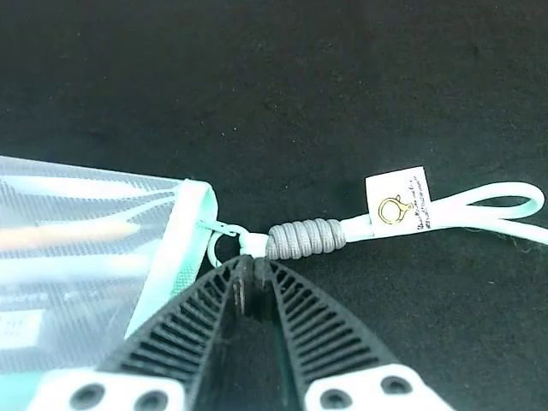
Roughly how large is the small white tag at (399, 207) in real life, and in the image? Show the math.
Real size ≈ 2.7 cm
Endpoints: (393, 172), (405, 234)
Size in the image = √((405 - 393)² + (234 - 172)²) = 63 px
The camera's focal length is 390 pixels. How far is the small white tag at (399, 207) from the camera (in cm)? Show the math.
Depth = focal length × real size / size in the image = 390 × 2.7 / 63 = 16.7 cm
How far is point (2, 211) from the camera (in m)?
0.19
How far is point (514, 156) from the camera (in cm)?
20.5
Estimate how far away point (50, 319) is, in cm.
16.6
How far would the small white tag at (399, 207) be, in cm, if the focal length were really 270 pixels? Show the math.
Depth = focal length × real size / size in the image = 270 × 2.7 / 63 = 11.6 cm
